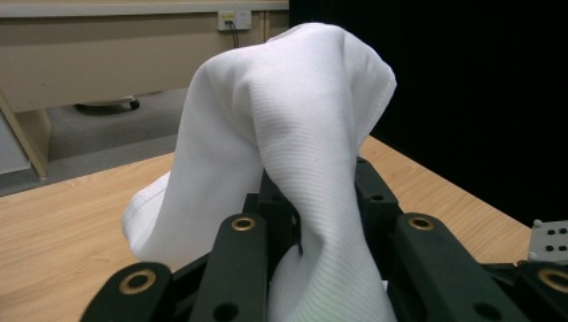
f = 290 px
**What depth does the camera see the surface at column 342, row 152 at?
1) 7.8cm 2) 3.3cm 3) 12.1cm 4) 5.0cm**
1

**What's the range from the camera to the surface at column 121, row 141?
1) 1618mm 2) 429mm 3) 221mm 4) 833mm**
1

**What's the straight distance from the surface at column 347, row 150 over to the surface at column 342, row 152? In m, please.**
0.003m

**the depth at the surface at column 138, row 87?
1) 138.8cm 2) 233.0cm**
1

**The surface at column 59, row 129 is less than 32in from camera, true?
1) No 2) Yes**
1

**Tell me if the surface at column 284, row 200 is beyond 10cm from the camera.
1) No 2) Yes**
1

